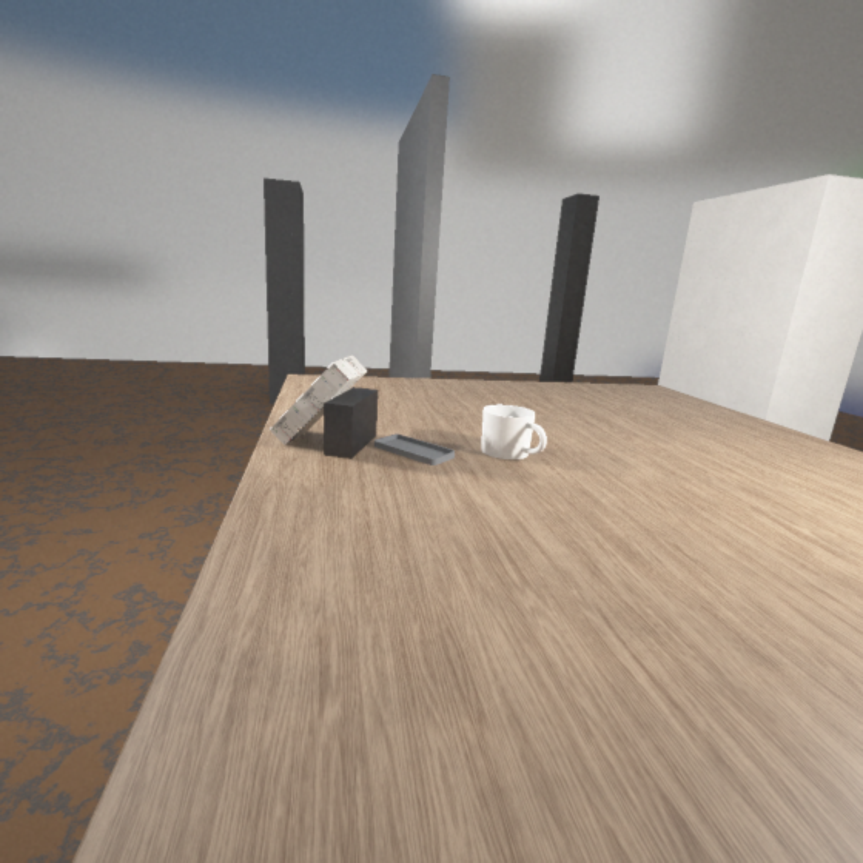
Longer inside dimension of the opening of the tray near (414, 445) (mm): 123 millimetres
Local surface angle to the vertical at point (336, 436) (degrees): 0 degrees
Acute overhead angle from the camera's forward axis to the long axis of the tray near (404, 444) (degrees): 54 degrees
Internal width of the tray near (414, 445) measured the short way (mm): 57 millimetres
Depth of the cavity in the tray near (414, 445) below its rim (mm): 8 millimetres
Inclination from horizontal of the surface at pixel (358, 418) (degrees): 90 degrees
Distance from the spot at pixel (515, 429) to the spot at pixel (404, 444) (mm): 187 millimetres
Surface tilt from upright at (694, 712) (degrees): 90 degrees
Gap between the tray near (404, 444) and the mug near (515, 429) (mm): 58 millimetres
